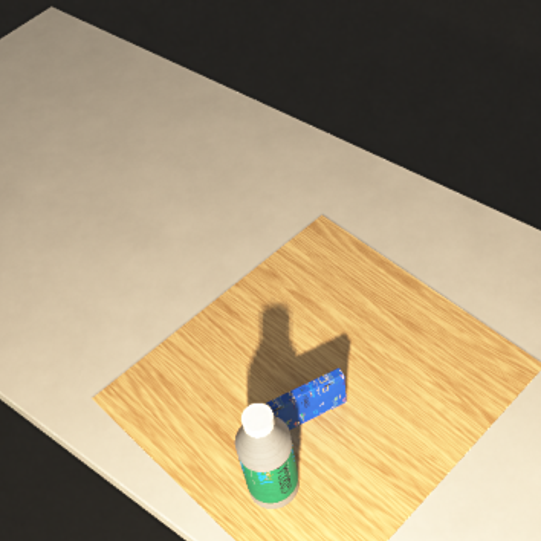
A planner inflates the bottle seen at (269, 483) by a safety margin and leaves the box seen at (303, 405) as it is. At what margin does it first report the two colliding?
2.9 centimetres
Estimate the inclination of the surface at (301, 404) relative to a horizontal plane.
89°
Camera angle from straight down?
40°
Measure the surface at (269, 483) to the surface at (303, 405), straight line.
10.9 centimetres
